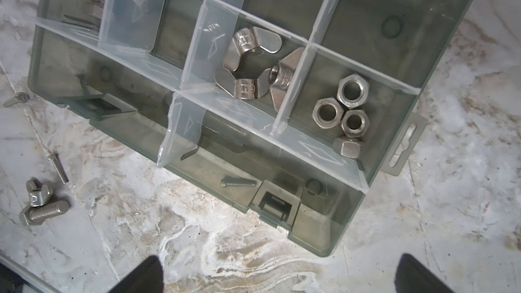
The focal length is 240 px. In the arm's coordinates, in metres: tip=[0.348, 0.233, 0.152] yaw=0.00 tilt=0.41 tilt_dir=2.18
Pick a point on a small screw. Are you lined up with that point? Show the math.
Small screw: at (17, 98)
Where the gripper would land: (312, 169)
Offset right in the image ≈ -0.338 m
Offset up in the image ≈ 0.061 m
Image right, in the arm's axes = (cos(yaw), sin(yaw)) = (cos(0.00), sin(0.00)) = (1.000, 0.000)
Image up, in the arm's axes = (-sin(yaw), cos(yaw)) = (0.000, 1.000)
Move = offset right * image right + offset up * image up = -0.338 * (1.000, 0.000) + 0.061 * (0.000, 1.000) = (-0.338, 0.061) m
Goal = tip + move = (0.348, 0.233) + (-0.338, 0.061) = (0.010, 0.294) m
Distance to move = sqrt((-0.338)^2 + 0.061^2) = 0.343 m
Lined up (within 0.02 m)? 0.343 >= 0.02, so no
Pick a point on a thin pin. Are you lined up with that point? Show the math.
Thin pin: at (58, 167)
Where the gripper would land: (312, 169)
Offset right in the image ≈ -0.300 m
Offset up in the image ≈ -0.016 m
Image right, in the arm's axes = (cos(yaw), sin(yaw)) = (cos(0.00), sin(0.00)) = (1.000, 0.000)
Image up, in the arm's axes = (-sin(yaw), cos(yaw)) = (0.000, 1.000)
Move = offset right * image right + offset up * image up = -0.300 * (1.000, 0.000) + (-0.016) * (0.000, 1.000) = (-0.300, -0.016) m
Goal = tip + move = (0.348, 0.233) + (-0.300, -0.016) = (0.048, 0.217) m
Distance to move = sqrt((-0.300)^2 + (-0.016)^2) = 0.300 m
Lined up (within 0.02 m)? 0.300 >= 0.02, so no
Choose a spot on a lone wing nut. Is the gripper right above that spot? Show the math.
Lone wing nut: at (38, 192)
Where the gripper would land: (312, 169)
Offset right in the image ≈ -0.320 m
Offset up in the image ≈ -0.043 m
Image right, in the arm's axes = (cos(yaw), sin(yaw)) = (cos(0.00), sin(0.00)) = (1.000, 0.000)
Image up, in the arm's axes = (-sin(yaw), cos(yaw)) = (0.000, 1.000)
Move = offset right * image right + offset up * image up = -0.320 * (1.000, 0.000) + (-0.043) * (0.000, 1.000) = (-0.320, -0.043) m
Goal = tip + move = (0.348, 0.233) + (-0.320, -0.043) = (0.028, 0.190) m
Distance to move = sqrt((-0.320)^2 + (-0.043)^2) = 0.323 m
Lined up (within 0.02 m)? 0.323 >= 0.02, so no
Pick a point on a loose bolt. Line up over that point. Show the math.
Loose bolt: at (49, 211)
Where the gripper would land: (312, 169)
Offset right in the image ≈ -0.309 m
Offset up in the image ≈ -0.065 m
Image right, in the arm's axes = (cos(yaw), sin(yaw)) = (cos(0.00), sin(0.00)) = (1.000, 0.000)
Image up, in the arm's axes = (-sin(yaw), cos(yaw)) = (0.000, 1.000)
Move = offset right * image right + offset up * image up = -0.309 * (1.000, 0.000) + (-0.065) * (0.000, 1.000) = (-0.309, -0.065) m
Goal = tip + move = (0.348, 0.233) + (-0.309, -0.065) = (0.039, 0.168) m
Distance to move = sqrt((-0.309)^2 + (-0.065)^2) = 0.316 m
Already lined up (within 0.02 m)? 0.316 >= 0.02, so no
